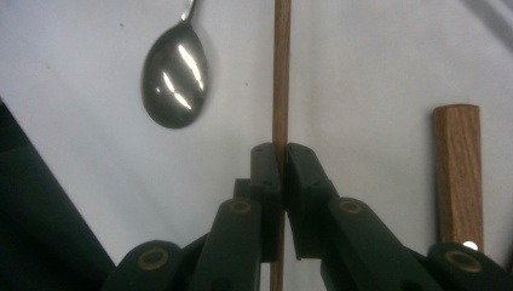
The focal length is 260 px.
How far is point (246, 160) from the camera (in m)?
0.133
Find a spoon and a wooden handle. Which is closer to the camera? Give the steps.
Spoon: at (176, 72), depth ≈ 13.6 cm
Wooden handle: at (456, 118), depth ≈ 11.2 cm
Comparison: 11.2 < 13.6
Closer to the camera: wooden handle
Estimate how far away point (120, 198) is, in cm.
14.2
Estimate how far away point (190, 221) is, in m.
0.137
